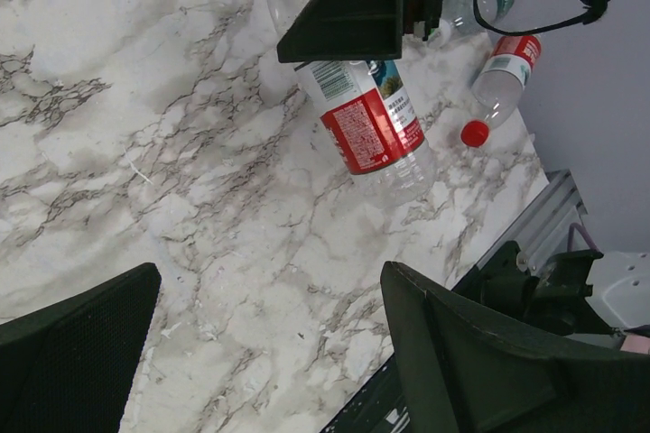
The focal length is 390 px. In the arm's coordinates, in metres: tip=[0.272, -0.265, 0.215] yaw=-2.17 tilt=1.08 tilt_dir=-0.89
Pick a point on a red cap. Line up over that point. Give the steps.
Red cap: at (474, 134)
Spot straight below the gripper: (157, 271)
Gap right in the picture ≈ 0.379 m
Gap up in the picture ≈ 0.176 m
Picture right, in the arm's axes = (cos(yaw), sin(yaw)) = (cos(-2.17), sin(-2.17)) = (-0.564, -0.826)
Picture up, in the arm's axes = (-sin(yaw), cos(yaw)) = (0.826, -0.564)
Move = gap right * picture right + gap up * picture up = 0.379 * (-0.564, -0.826) + 0.176 * (0.826, -0.564) = (-0.068, -0.412) m
Target = tip + move = (0.272, -0.265) + (-0.068, -0.412) = (0.204, -0.677) m
Length of the move = sqrt((-0.068)^2 + (-0.412)^2) = 0.418 m
Lined up already (within 0.02 m)? 0.418 >= 0.02, so no
